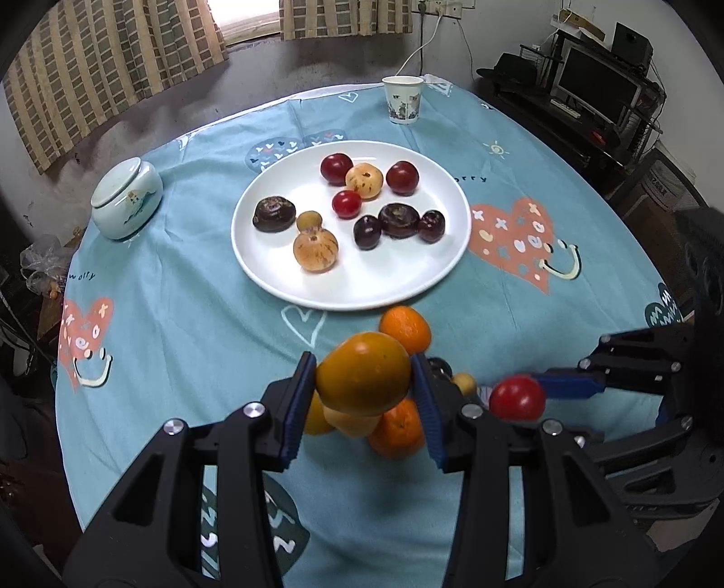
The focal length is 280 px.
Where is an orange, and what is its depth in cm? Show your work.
Position in the image: (403, 323)
Edge pixels: (385, 311), (429, 345)
Size in the image = √((429 - 385)² + (345 - 311)²) = 56 px
Actual size ≈ 4.3 cm
Depth = focal length · actual size / size in the image = 280 · 4.3 / 56 = 21.5 cm
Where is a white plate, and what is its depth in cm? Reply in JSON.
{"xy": [388, 274], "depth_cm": 26.2}
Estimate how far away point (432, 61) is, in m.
0.87
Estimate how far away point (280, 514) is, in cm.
15.7
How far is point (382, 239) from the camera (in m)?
0.28
